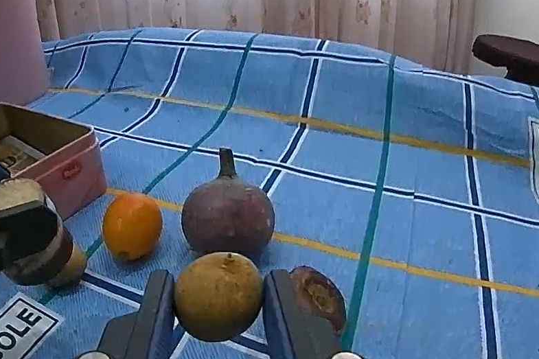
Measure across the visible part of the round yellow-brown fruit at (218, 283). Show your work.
Physical size: about 2.5 cm
Edge pixels: (218, 252), (218, 342)
Apparent size = 342 - 252 = 90 px
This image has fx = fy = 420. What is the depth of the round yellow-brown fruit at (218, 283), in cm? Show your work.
Depth = focal length * physical size / apparent size = 420 * 2.5 / 90 = 11.7 cm
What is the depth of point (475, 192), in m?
0.278
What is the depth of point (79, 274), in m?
0.221
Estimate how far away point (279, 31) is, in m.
1.417
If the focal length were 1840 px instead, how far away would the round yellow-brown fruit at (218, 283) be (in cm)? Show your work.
Depth = focal length * physical size / apparent size = 1840 * 2.5 / 90 = 51.1 cm
